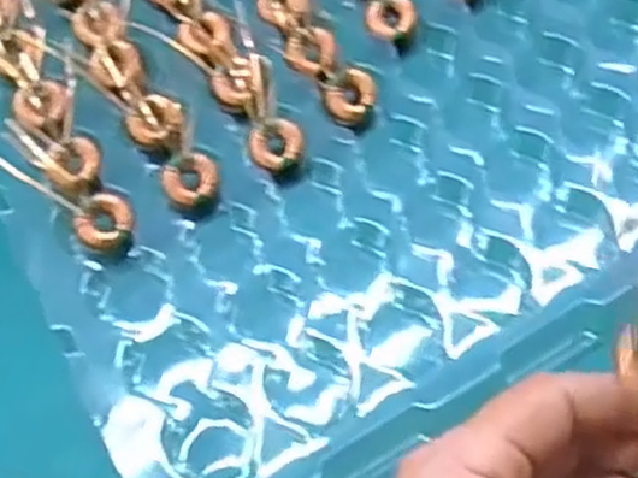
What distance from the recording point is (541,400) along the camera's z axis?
252 mm

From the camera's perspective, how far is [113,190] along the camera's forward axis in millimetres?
349

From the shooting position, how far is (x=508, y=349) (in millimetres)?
311

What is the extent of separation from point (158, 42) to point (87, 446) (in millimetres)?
166

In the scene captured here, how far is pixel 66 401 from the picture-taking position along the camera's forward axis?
325 mm

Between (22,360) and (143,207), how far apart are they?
7.0 cm

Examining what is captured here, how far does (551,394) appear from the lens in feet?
0.83

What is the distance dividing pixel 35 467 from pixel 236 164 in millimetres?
131

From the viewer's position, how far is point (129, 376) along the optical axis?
325mm

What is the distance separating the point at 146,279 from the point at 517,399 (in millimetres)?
160

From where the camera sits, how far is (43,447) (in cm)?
32.2

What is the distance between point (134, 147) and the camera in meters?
0.37

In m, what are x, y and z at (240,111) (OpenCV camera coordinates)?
(-0.032, -0.052, 0.371)

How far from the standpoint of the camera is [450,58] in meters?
0.38

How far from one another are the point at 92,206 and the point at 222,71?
0.08 metres

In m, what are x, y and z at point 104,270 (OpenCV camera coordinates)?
(-0.080, 0.012, 0.347)

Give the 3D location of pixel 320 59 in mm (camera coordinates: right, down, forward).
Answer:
(1, -74, 378)
